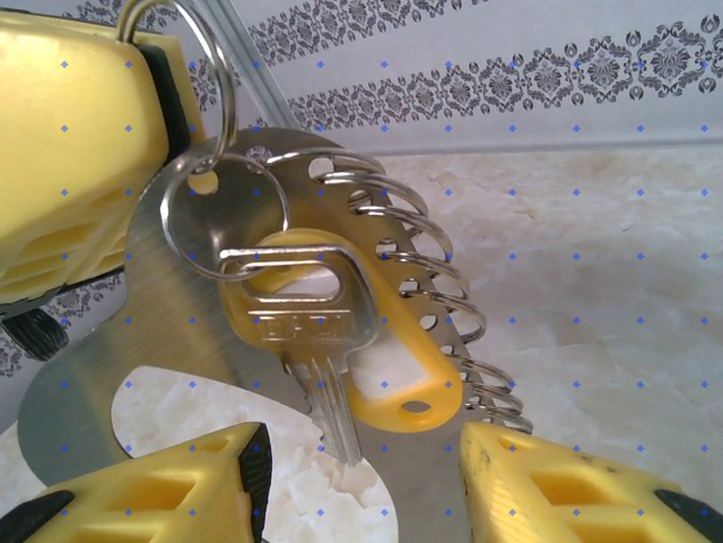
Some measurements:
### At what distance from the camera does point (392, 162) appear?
27.1 in

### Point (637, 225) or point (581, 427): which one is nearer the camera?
Point (581, 427)

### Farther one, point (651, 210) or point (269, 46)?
Point (269, 46)

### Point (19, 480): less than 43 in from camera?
Yep

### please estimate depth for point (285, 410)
16.0 in

